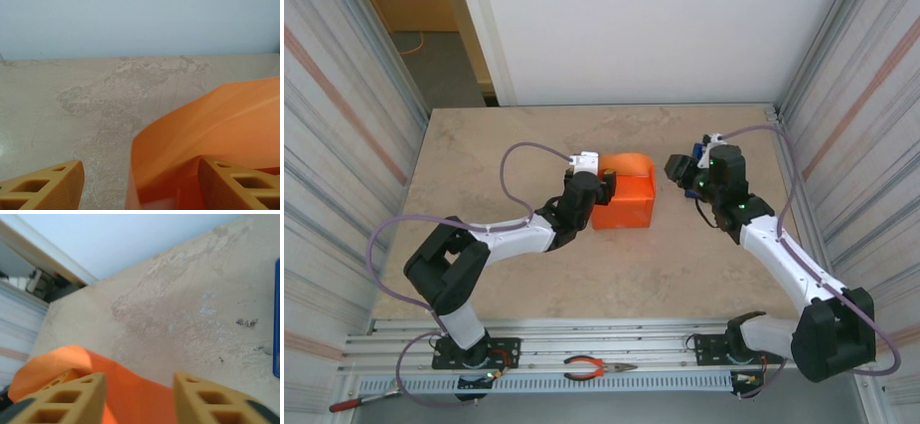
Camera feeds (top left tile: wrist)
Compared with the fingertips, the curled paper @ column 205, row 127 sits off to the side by 33 mm to the right.
